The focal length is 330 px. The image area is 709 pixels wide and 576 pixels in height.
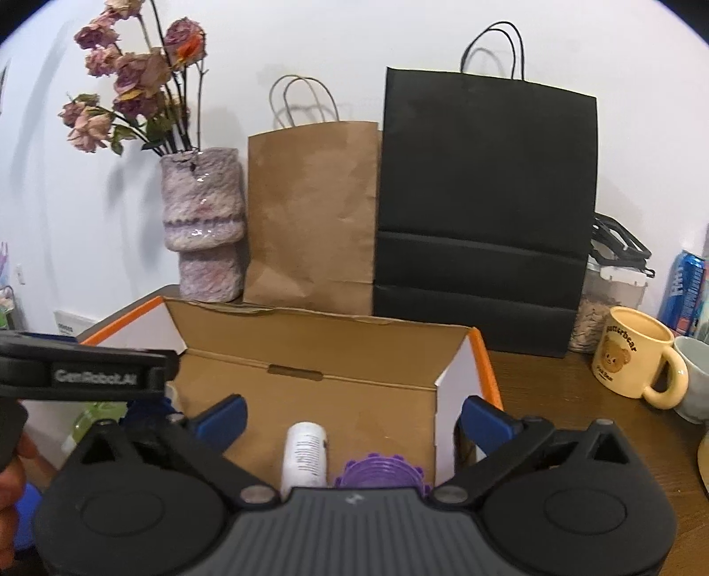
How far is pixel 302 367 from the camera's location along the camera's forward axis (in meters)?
0.32

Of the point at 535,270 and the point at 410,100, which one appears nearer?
the point at 410,100

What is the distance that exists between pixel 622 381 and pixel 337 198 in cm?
41.0

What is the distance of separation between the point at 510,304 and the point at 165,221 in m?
0.48

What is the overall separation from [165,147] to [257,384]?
0.39m

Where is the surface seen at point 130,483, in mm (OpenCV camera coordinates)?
(-46, 33, 49)

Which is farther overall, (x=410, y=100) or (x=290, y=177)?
(x=290, y=177)

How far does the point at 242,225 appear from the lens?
1.541 feet

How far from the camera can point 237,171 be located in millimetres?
436

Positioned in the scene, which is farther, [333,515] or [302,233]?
[302,233]

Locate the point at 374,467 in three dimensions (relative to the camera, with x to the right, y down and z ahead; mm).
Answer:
(10, 86, 179)

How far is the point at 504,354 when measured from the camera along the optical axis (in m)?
0.37

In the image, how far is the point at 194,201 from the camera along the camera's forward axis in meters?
0.40

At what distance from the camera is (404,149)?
323 mm

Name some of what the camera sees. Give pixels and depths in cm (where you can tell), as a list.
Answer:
- box (310,350): 31.0 cm
- white bottle (306,457): 19.1 cm
- blue can (685,290)
- yellow bear mug (634,357): 25.7 cm
- purple ridged toy (383,472): 17.6 cm

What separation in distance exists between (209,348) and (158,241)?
1.324 feet

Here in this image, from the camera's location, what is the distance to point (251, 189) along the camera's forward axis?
0.45m

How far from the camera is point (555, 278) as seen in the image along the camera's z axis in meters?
0.33
